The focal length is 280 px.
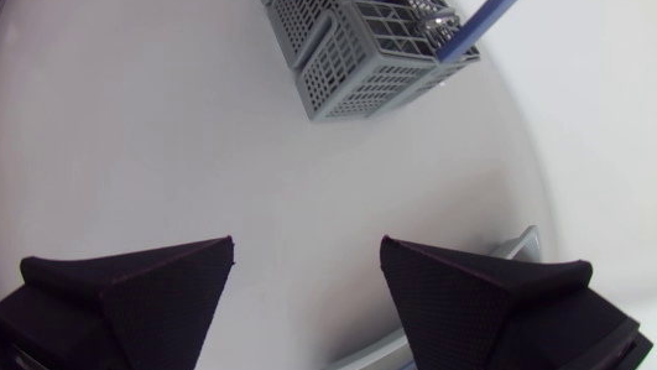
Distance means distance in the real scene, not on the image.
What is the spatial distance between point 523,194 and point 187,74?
0.558 meters

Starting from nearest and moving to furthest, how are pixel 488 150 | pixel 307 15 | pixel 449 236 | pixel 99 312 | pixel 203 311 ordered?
pixel 99 312, pixel 203 311, pixel 307 15, pixel 449 236, pixel 488 150

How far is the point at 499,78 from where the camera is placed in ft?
1.658

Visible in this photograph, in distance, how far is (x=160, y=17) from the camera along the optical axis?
220mm

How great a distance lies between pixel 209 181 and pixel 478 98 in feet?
1.458

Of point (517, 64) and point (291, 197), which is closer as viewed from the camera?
point (291, 197)

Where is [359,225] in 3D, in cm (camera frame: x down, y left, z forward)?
(3.9, -3.0, 26.7)

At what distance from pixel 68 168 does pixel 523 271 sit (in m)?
0.284

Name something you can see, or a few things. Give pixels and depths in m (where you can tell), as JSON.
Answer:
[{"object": "basket", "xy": [347, 37], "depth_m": 0.184}, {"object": "tray", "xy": [377, 361]}]

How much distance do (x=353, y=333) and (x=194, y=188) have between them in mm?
193

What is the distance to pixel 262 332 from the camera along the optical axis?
0.206 m

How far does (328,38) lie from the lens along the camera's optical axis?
202 mm

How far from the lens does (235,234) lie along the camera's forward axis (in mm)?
216

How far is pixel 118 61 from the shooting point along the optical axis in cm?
19.4

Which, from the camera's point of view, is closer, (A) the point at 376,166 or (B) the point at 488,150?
(A) the point at 376,166

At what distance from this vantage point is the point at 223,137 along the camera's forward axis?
228 millimetres

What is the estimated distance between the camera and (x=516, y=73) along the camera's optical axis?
1.610ft

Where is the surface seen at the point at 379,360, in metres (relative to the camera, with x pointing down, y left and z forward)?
(0.179, -0.054, 0.243)
